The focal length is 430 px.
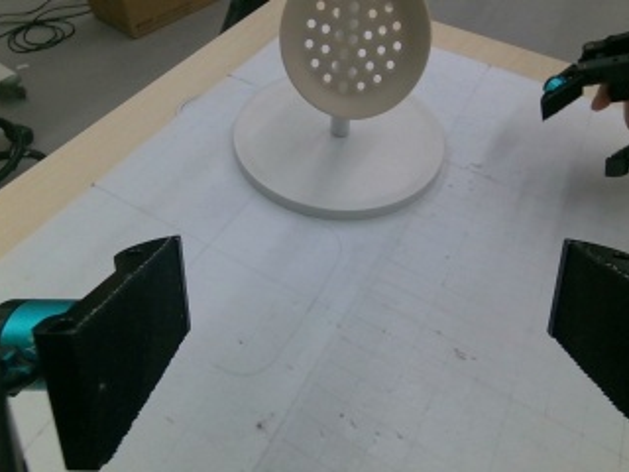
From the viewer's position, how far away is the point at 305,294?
0.326 m

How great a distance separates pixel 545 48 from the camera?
5.932 feet

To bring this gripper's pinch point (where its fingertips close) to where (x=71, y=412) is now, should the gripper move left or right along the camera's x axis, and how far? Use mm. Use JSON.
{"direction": "left", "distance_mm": 49}

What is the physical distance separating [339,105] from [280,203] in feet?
0.318

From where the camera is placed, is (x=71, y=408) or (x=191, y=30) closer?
(x=71, y=408)

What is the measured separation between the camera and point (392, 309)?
0.320m

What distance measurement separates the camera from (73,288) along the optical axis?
0.323 m

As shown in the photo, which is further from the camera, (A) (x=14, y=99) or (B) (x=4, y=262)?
(A) (x=14, y=99)

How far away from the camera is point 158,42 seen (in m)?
1.654

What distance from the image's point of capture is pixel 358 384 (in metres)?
0.286

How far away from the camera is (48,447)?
0.847ft

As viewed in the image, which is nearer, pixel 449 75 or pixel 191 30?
pixel 449 75

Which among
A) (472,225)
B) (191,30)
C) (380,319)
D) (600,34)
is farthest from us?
(600,34)

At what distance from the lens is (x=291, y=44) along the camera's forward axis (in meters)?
0.333

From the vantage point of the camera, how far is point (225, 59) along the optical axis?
21.34 inches

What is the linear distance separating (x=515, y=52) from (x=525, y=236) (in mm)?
343

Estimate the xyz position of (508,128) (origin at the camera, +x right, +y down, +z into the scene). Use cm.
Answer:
(20.9, -11.6, 45.3)

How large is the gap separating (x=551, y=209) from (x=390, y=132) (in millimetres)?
168

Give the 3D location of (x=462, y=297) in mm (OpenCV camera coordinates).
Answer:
(115, 48, 328)

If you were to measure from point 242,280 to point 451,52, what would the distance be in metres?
0.436

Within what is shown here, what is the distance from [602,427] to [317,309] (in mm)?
205

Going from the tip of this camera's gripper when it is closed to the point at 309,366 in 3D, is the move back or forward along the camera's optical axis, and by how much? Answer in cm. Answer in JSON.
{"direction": "forward", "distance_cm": 17.9}

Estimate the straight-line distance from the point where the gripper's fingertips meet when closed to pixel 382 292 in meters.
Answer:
0.222

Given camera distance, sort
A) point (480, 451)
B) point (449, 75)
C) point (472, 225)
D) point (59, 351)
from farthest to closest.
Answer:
1. point (449, 75)
2. point (472, 225)
3. point (480, 451)
4. point (59, 351)

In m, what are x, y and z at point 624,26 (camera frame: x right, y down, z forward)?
(1.462, -0.989, 1.955)

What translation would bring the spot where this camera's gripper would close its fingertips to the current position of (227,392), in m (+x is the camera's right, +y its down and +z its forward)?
(-0.070, 0.095, 0.167)

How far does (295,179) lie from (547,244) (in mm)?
226
